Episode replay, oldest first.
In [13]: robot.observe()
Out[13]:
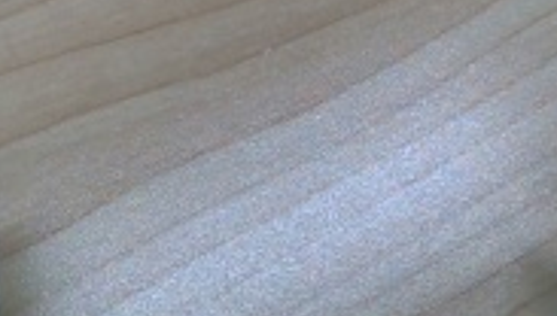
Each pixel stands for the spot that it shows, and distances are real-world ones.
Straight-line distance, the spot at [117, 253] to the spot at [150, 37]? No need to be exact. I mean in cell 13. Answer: I get 0.04 meters.
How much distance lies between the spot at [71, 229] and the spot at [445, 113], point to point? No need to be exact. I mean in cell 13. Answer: My estimate is 0.07 meters.
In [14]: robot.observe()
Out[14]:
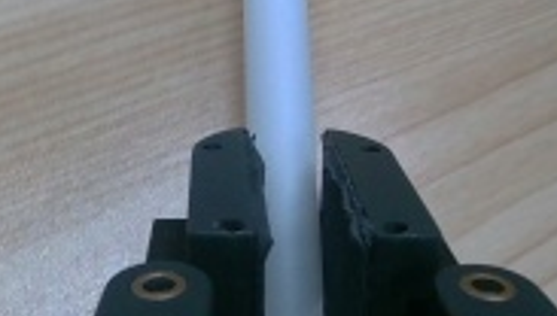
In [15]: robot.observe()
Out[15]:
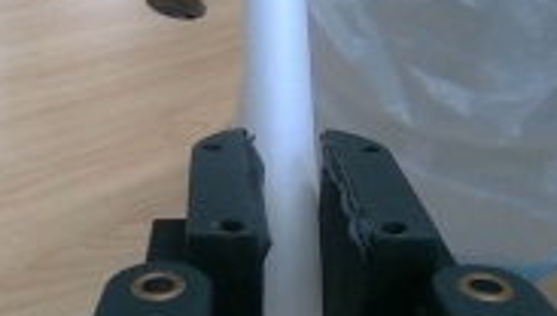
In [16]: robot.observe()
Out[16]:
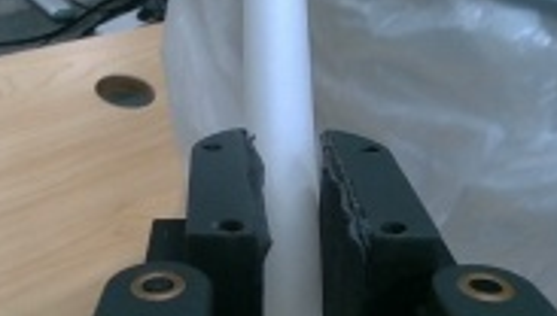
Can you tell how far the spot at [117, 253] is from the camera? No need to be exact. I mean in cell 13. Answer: It's 0.10 meters away.
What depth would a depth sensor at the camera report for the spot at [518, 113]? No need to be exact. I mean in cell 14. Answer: That's 0.14 meters.
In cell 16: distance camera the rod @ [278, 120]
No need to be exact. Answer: Close to 0.12 meters.
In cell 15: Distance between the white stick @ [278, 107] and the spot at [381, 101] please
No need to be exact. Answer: 0.12 meters or so.
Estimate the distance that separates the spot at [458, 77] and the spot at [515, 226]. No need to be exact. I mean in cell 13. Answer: roughly 0.03 meters
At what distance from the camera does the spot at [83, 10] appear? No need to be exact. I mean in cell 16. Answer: Somewhere near 1.91 meters.
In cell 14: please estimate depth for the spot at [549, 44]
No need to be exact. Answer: 0.15 meters from the camera.
